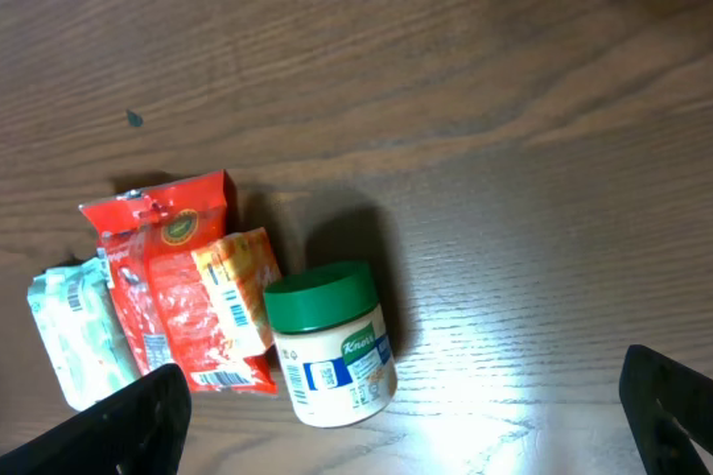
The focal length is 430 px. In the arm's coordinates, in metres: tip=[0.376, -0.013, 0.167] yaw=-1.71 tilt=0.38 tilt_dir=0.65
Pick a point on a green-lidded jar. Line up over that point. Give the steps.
Green-lidded jar: at (322, 302)
Where the gripper would land: (473, 246)
Gap right in the image ≈ -0.074 m
Gap up in the image ≈ -0.024 m
Image right, in the arm's axes = (cos(yaw), sin(yaw)) = (cos(-1.71), sin(-1.71)) = (-0.139, -0.990)
Image up, in the arm's axes = (-sin(yaw), cos(yaw)) = (0.990, -0.139)
Move = gap right × image right + gap up × image up = -0.074 × (-0.139, -0.990) + (-0.024) × (0.990, -0.139) = (-0.013, 0.077) m
Target = tip + move = (0.376, -0.013) + (-0.013, 0.077) = (0.363, 0.064) m
Length of the move = √((-0.013)² + 0.077²) = 0.078 m
Lined up to begin with (within 0.02 m)? 0.078 ≥ 0.02, so no
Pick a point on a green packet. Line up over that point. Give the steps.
Green packet: at (70, 302)
Where the gripper would land: (473, 246)
Gap right in the image ≈ -0.311 m
Gap up in the image ≈ -0.058 m
Image right, in the arm's axes = (cos(yaw), sin(yaw)) = (cos(-1.71), sin(-1.71)) = (-0.139, -0.990)
Image up, in the arm's axes = (-sin(yaw), cos(yaw)) = (0.990, -0.139)
Move = gap right × image right + gap up × image up = -0.311 × (-0.139, -0.990) + (-0.058) × (0.990, -0.139) = (-0.014, 0.316) m
Target = tip + move = (0.376, -0.013) + (-0.014, 0.316) = (0.362, 0.303) m
Length of the move = √((-0.014)² + 0.316²) = 0.316 m
Lined up to begin with (within 0.02 m)? 0.316 ≥ 0.02, so no
